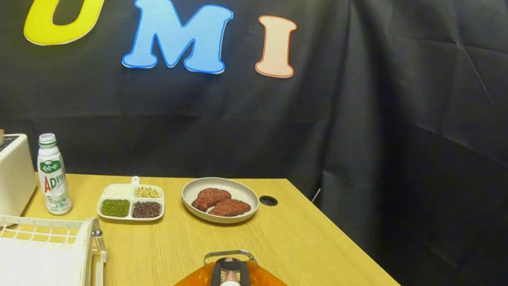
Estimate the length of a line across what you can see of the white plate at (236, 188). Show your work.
Actual size ≈ 10.5 cm
Edges: (181, 193), (257, 207)
Size in pixels = √((257 − 181)² + (207 − 193)²) = 77 px
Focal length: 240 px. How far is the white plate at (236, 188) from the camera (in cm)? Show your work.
Distance = focal length × actual size / size in pixels = 240 × 10.5 / 77 = 32.7 cm
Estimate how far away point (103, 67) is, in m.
0.345
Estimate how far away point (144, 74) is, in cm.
37.7
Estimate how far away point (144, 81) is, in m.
0.381
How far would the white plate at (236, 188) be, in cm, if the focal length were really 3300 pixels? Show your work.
Distance = focal length × actual size / size in pixels = 3300 × 10.5 / 77 = 450.0 cm
